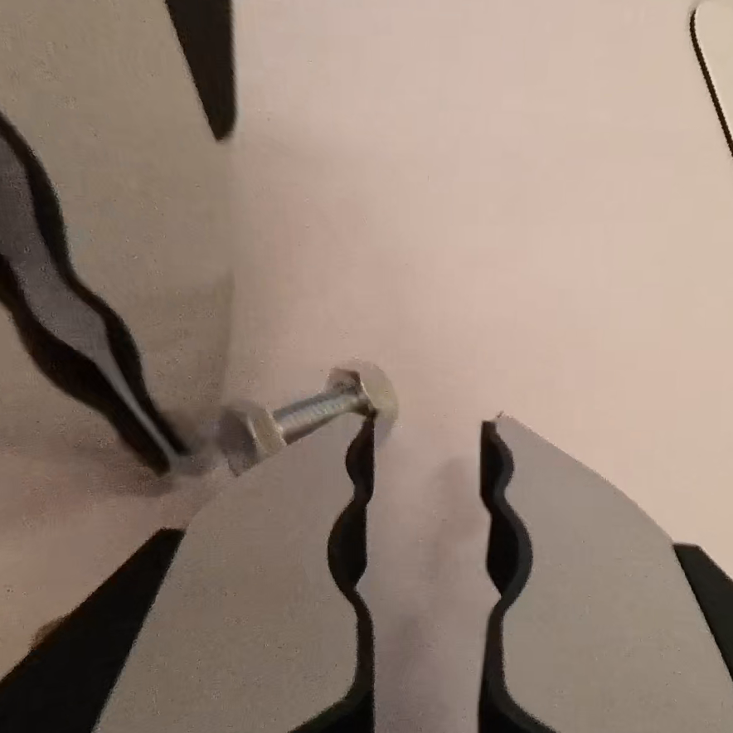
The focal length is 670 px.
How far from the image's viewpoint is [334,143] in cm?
18.8

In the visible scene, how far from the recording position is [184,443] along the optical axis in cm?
12.2

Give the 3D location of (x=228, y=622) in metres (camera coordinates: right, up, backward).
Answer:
(-0.016, -0.030, -0.076)

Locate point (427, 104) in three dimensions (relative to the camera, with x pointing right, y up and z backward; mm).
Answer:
(20, 75, -212)

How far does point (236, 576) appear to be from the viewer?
3.26 inches

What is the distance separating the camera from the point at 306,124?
0.608 ft

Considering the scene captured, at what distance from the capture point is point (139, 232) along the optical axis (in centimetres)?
9.6

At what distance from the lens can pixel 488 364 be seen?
0.609 ft

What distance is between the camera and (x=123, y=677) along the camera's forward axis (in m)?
0.07

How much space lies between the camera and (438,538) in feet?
0.52

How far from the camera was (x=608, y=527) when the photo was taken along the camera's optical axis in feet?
0.29
